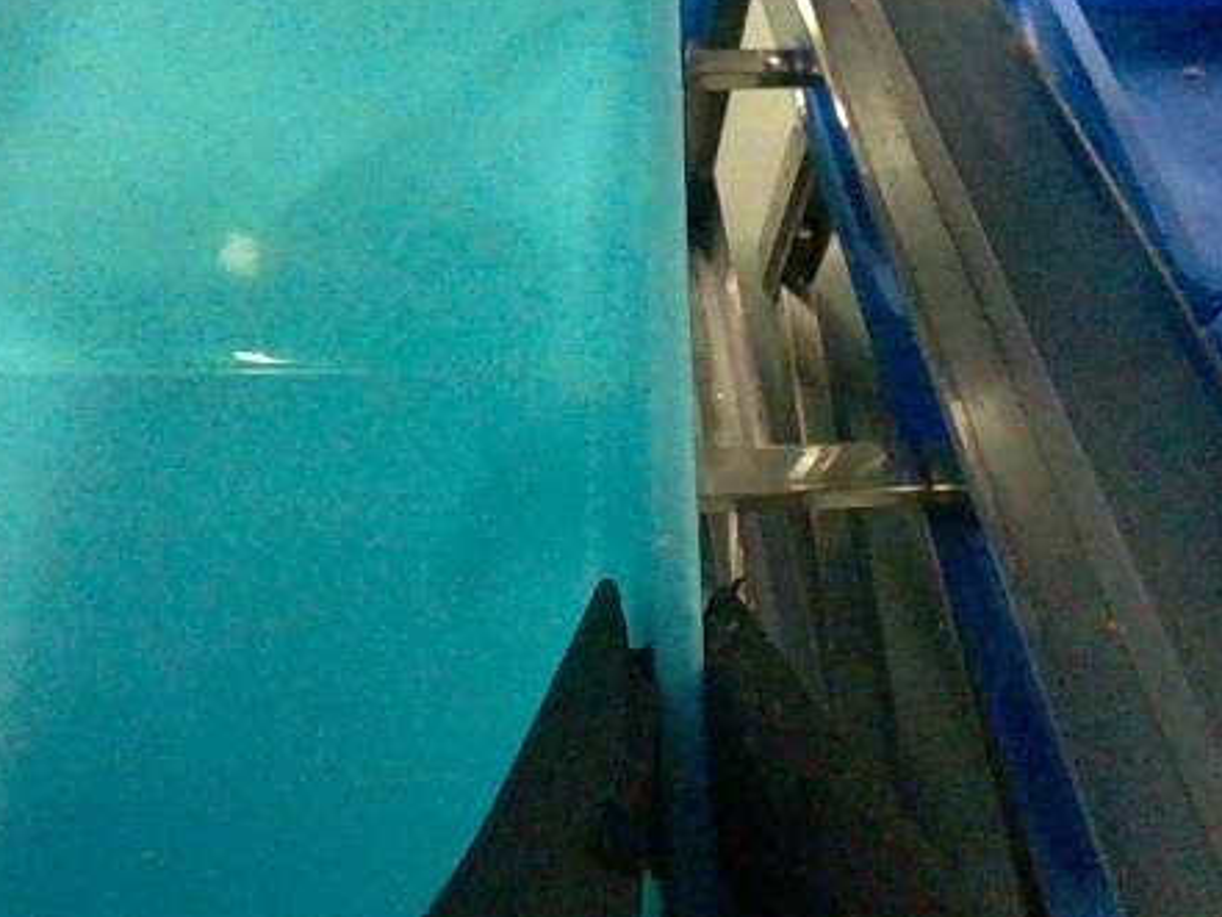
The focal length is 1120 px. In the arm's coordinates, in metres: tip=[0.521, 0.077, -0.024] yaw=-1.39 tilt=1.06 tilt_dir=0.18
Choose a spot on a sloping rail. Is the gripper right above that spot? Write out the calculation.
Sloping rail: at (957, 367)
Spot straight below the gripper: (665, 604)
Gap right in the image ≈ 0.106 m
Gap up in the image ≈ 0.140 m
Image right, in the arm's axes = (cos(yaw), sin(yaw)) = (cos(-1.39), sin(-1.39)) = (0.180, -0.984)
Image up, in the arm's axes = (-sin(yaw), cos(yaw)) = (0.984, 0.180)
Move = gap right × image right + gap up × image up = 0.106 × (0.180, -0.984) + 0.140 × (0.984, 0.180) = (0.157, -0.079) m
Goal = tip + move = (0.521, 0.077) + (0.157, -0.079) = (0.678, -0.002) m
Length of the move = √(0.157² + (-0.079)²) = 0.176 m
Lined up (within 0.02 m)? 0.176 ≥ 0.02, so no
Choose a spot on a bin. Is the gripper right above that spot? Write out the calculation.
Bin: at (151, 367)
Spot straight below the gripper: (665, 604)
Gap right in the image ≈ -0.097 m
Gap up in the image ≈ 0.081 m
Image right, in the arm's axes = (cos(yaw), sin(yaw)) = (cos(-1.39), sin(-1.39)) = (0.180, -0.984)
Image up, in the arm's axes = (-sin(yaw), cos(yaw)) = (0.984, 0.180)
Move = gap right × image right + gap up × image up = -0.097 × (0.180, -0.984) + 0.081 × (0.984, 0.180) = (0.062, 0.110) m
Goal = tip + move = (0.521, 0.077) + (0.062, 0.110) = (0.583, 0.187) m
Length of the move = √(0.062² + 0.110²) = 0.126 m
Lined up (within 0.02 m)? 0.126 ≥ 0.02, so no
